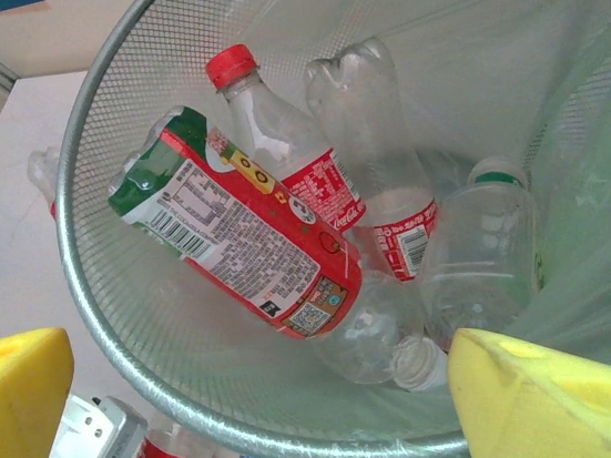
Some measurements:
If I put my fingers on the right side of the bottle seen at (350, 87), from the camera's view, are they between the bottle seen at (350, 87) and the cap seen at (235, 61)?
No

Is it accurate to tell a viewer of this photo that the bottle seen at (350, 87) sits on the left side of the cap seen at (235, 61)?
No

